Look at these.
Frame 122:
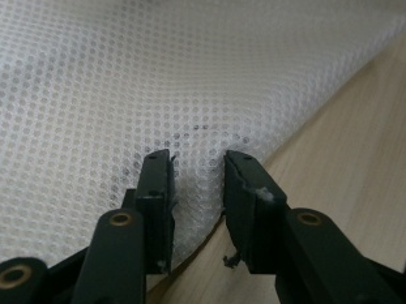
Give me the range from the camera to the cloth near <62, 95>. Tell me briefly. About 4.6 inches.
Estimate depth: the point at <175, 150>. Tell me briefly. Looks like 4.2 inches.
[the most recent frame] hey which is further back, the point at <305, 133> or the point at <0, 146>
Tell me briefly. The point at <305, 133>, I'd say.
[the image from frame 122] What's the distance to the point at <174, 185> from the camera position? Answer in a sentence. It's 3.8 inches away.
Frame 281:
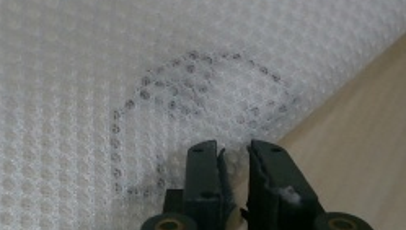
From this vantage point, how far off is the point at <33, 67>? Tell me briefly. About 3.8 inches from the camera.
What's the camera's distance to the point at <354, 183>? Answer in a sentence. It's about 5.5 inches away.
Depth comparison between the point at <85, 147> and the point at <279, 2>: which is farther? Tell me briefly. Probably the point at <279, 2>.
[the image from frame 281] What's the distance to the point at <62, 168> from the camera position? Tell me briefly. Somewhere near 3.7 inches.
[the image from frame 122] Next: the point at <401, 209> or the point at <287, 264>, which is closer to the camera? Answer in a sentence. The point at <287, 264> sits closer.
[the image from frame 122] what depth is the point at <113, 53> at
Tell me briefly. Roughly 5.3 inches.
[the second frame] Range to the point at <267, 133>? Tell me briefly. Approximately 4.5 inches.
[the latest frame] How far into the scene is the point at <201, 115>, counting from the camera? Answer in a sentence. The point at <201, 115> sits about 4.3 inches away.
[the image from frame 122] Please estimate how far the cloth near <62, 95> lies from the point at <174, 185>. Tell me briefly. ~2.6 inches
